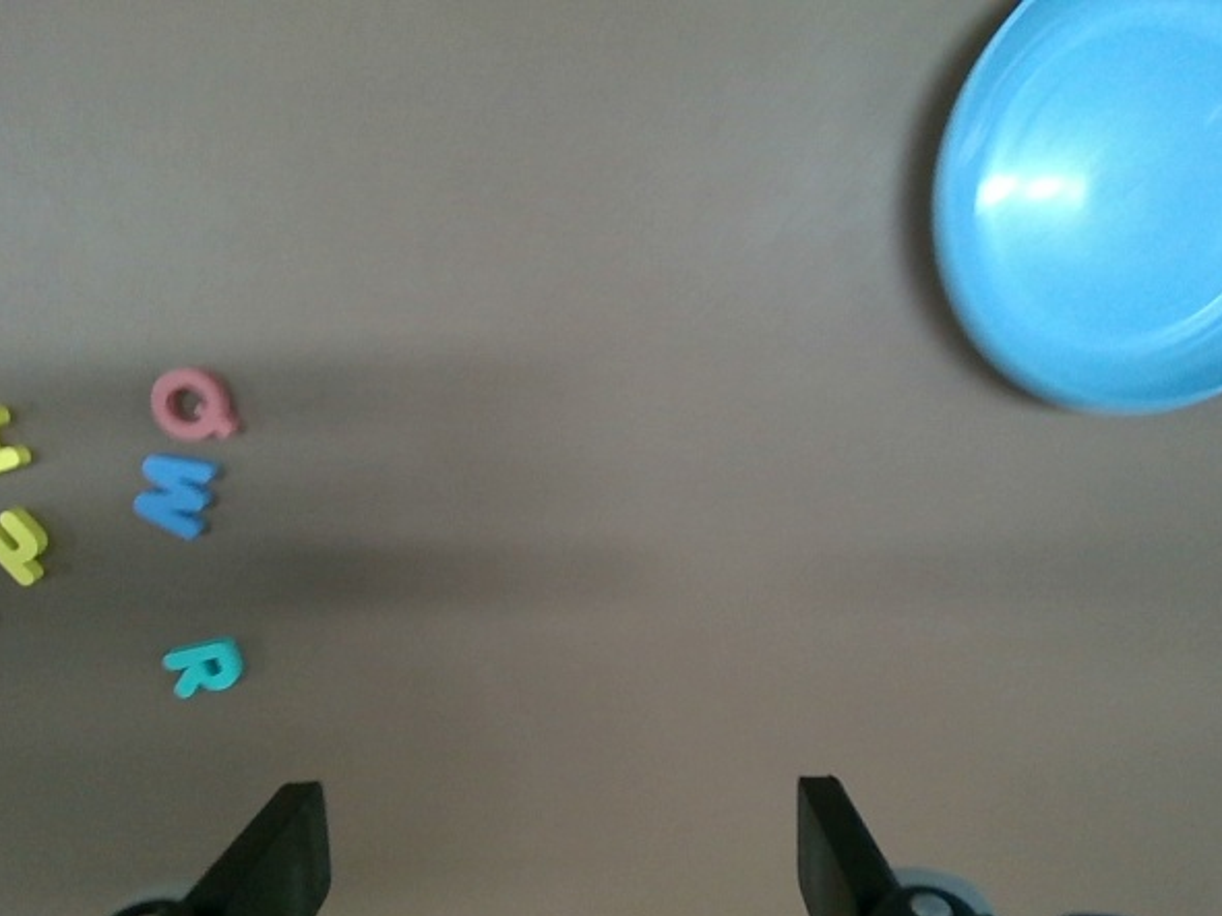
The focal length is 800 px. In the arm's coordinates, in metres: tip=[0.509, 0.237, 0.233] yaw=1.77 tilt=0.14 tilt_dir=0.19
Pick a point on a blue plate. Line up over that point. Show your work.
Blue plate: pixel (1105, 176)
Where the gripper would land: (589, 499)
Offset right in the image ~ 0.233 m
Offset up in the image ~ 0.146 m
Image right, in the arm's axes = (cos(yaw), sin(yaw)) = (cos(1.77), sin(1.77)) = (-0.198, 0.980)
Image up, in the arm's axes = (-sin(yaw), cos(yaw)) = (-0.980, -0.198)
Move = offset right * image right + offset up * image up = 0.233 * (-0.198, 0.980) + 0.146 * (-0.980, -0.198) = (-0.189, 0.199) m
Goal = tip + move = (0.509, 0.237) + (-0.189, 0.199) = (0.320, 0.436) m
Distance to move = sqrt((-0.189)**2 + 0.199**2) = 0.274 m
Already lined up (within 0.02 m)? 0.274 >= 0.02, so no
